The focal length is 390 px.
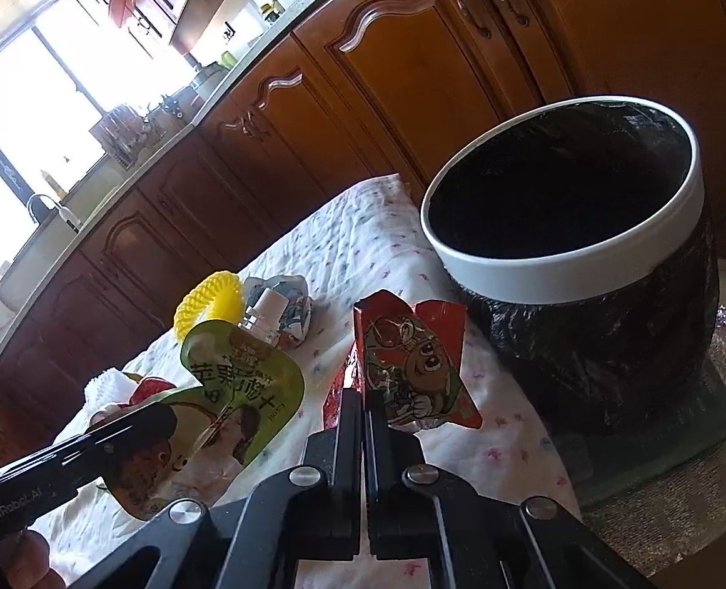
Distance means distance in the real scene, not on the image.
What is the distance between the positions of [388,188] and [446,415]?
0.336m

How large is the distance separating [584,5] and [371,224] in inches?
17.82

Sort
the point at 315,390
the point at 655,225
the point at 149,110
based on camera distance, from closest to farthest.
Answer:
1. the point at 655,225
2. the point at 315,390
3. the point at 149,110

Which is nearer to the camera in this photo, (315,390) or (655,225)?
(655,225)

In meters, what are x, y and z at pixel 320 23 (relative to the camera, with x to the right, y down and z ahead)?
(-0.084, -0.561, 0.648)

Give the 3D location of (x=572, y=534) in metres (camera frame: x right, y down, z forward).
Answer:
(0.042, 0.047, 0.057)

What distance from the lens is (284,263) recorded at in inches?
16.75

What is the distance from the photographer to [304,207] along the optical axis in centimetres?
139.2

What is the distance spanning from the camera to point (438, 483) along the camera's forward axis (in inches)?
3.01

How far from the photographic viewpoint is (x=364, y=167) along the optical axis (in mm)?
990

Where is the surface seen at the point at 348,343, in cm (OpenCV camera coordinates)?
(-0.9, 3.2, 25.1)

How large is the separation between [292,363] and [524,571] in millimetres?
160

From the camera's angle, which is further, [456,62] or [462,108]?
[462,108]

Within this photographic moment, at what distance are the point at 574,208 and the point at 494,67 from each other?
1.267 ft

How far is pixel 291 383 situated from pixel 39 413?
65.99 inches

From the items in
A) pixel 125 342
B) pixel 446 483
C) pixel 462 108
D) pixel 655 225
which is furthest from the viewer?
pixel 125 342

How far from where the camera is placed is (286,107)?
965 mm

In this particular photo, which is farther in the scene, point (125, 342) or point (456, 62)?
point (125, 342)

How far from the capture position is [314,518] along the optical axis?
71 millimetres

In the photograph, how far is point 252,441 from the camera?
0.185 m

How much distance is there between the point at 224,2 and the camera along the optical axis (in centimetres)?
135.9

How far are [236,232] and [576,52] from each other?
1.433m

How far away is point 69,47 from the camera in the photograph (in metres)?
1.356
